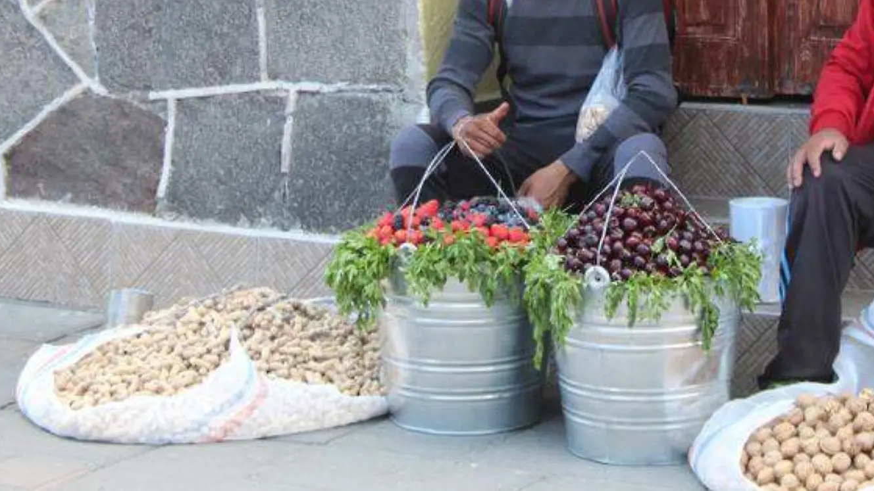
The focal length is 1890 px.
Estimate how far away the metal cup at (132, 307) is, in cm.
575.8
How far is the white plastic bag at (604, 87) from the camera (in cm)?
567.6
